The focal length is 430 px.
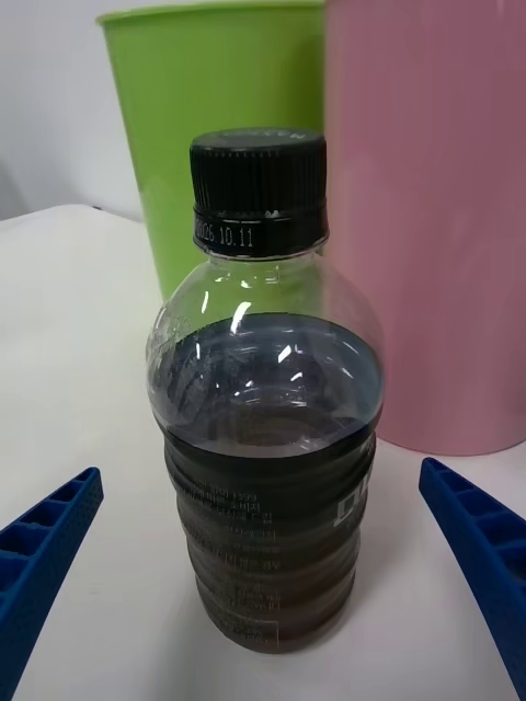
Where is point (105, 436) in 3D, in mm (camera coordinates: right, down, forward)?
(-98, 53, 277)

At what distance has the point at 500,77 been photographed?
0.14m

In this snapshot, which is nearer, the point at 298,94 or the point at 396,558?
the point at 396,558

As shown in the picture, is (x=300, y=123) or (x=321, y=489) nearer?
(x=321, y=489)

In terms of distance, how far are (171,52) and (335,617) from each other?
29.3cm

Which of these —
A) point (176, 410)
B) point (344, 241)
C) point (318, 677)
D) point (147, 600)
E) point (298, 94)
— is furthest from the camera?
point (298, 94)

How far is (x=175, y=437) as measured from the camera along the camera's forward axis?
10.8 cm

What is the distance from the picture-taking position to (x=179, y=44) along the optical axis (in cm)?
23.3

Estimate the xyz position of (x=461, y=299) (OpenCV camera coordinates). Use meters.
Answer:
(0.091, -0.024, 0.193)

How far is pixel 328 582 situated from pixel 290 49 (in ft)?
0.87

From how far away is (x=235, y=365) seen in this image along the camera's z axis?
10.1cm

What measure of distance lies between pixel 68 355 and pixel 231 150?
31.7 cm

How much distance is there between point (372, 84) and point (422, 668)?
229 millimetres

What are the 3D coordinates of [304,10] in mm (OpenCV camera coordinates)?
(25, -189, 234)

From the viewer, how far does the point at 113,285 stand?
0.47 meters

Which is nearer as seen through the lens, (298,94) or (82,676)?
(82,676)

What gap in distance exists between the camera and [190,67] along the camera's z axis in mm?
239

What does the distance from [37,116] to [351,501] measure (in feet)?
2.73

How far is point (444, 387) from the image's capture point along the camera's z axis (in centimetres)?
22.2

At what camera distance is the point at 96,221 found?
65.8cm

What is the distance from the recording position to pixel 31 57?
63.8cm

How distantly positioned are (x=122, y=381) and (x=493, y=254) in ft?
0.84

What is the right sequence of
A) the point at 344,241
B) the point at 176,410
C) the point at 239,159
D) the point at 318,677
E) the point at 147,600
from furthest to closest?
the point at 344,241
the point at 147,600
the point at 318,677
the point at 176,410
the point at 239,159
